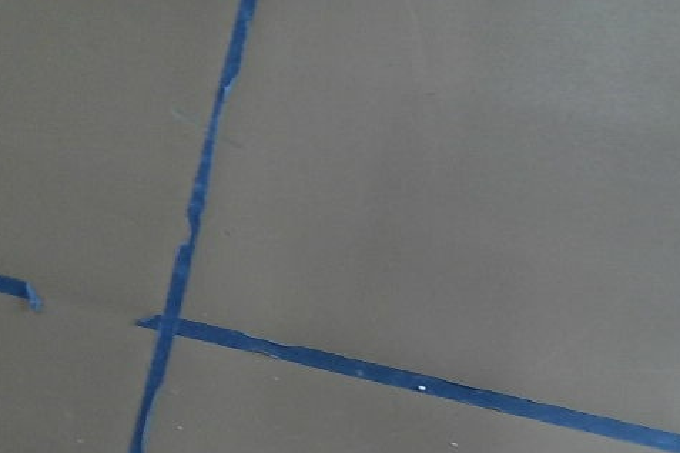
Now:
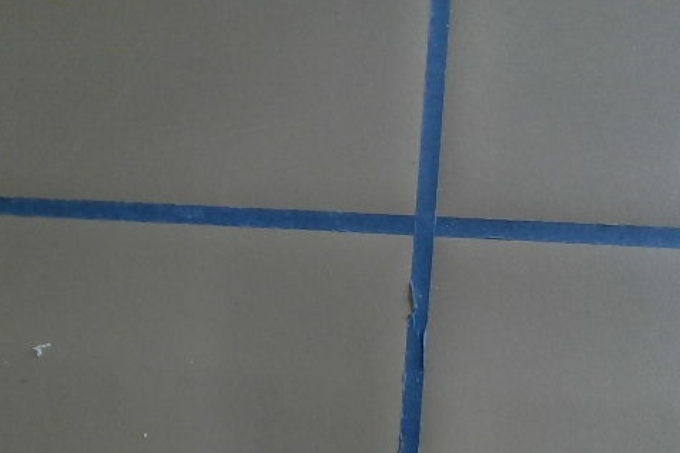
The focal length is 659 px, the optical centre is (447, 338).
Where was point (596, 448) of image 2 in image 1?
out of view
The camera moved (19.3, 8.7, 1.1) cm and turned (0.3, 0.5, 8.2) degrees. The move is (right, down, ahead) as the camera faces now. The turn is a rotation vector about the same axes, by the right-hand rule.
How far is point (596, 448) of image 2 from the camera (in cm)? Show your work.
Match in image 1: out of view, so can't triangulate
Estimated depth ≈ 32.3 cm
